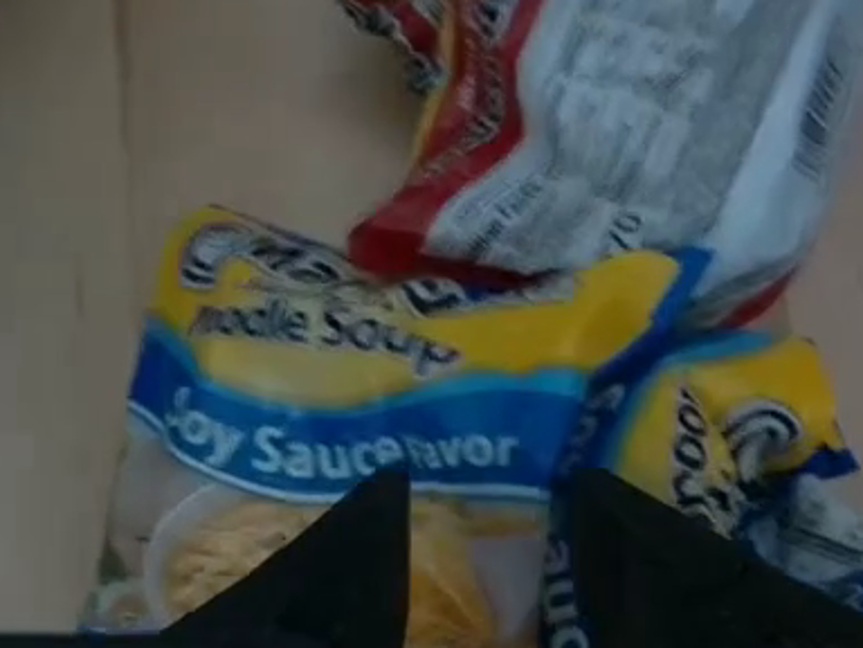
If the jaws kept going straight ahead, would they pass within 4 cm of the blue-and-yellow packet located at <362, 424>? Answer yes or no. Yes.
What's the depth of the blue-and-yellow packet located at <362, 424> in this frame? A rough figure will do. 13 cm from the camera.
